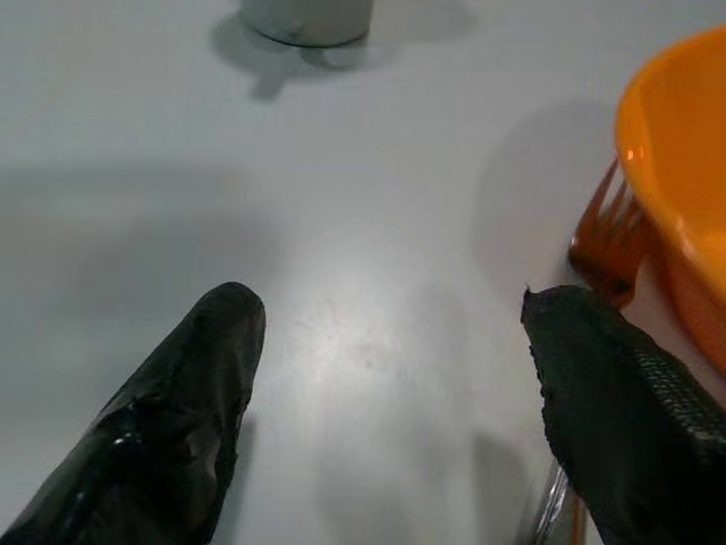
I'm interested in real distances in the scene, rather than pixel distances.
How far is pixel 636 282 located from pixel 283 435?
13.7 centimetres

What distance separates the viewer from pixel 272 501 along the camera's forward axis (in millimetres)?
115

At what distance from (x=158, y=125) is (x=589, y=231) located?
0.18m

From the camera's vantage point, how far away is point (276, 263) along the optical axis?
15.6 centimetres

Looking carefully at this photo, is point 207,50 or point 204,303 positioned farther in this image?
point 207,50

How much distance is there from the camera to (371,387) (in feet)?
0.44

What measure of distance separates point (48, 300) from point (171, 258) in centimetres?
3.7

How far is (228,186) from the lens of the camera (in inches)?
6.81

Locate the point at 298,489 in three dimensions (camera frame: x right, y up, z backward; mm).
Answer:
(-16, -56, -117)

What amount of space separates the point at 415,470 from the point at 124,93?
193mm

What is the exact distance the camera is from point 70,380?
12.6cm

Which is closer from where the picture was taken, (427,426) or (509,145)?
(427,426)

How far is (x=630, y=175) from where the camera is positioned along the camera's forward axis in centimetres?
12.8

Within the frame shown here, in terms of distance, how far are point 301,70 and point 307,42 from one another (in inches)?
0.93

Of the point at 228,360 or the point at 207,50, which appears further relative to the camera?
the point at 207,50

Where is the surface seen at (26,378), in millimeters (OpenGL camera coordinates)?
(-91, -30, -125)

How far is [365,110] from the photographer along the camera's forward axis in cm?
20.9

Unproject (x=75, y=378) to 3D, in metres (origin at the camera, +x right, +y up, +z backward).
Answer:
(-0.079, -0.030, -0.126)

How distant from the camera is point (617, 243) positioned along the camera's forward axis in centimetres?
16.5

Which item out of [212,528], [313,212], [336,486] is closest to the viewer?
[212,528]

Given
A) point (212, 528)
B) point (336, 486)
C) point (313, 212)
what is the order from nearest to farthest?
point (212, 528) < point (336, 486) < point (313, 212)

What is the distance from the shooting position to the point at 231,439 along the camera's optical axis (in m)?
0.08

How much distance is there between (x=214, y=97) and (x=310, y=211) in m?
0.08
